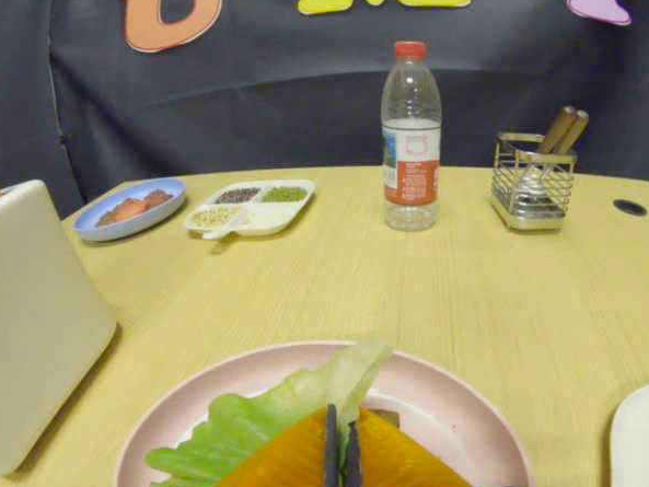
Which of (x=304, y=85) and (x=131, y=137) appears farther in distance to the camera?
(x=131, y=137)

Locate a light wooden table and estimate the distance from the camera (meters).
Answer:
(519, 292), 0.278 meters

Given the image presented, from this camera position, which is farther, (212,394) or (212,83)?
(212,83)

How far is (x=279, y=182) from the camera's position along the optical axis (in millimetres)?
537

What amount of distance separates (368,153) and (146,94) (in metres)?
0.56

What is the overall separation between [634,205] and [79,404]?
776 millimetres

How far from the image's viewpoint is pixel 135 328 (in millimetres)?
279

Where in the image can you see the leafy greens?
[256, 418]

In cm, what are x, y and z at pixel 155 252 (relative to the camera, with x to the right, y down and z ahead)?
(-21.2, 1.1, 40.8)

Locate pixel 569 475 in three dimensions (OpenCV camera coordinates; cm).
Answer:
(13.5, 15.0, 11.5)

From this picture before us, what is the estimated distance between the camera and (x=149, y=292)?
1.080 ft

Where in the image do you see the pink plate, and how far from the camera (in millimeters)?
(475, 424), 152 millimeters

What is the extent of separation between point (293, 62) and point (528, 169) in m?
0.53

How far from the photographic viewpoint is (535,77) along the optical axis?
54.2 cm

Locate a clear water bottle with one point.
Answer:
(410,137)

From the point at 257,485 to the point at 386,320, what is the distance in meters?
0.20

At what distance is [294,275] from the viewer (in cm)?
33.8

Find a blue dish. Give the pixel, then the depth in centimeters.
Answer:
[130,208], 50.6 centimeters

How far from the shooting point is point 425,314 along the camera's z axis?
0.27m

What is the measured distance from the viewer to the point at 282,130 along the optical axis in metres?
0.71

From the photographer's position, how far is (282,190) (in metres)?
0.52

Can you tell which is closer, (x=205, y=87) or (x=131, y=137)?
(x=205, y=87)

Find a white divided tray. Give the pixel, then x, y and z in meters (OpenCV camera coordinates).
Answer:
(251, 207), at (-0.100, -0.056, 0.470)
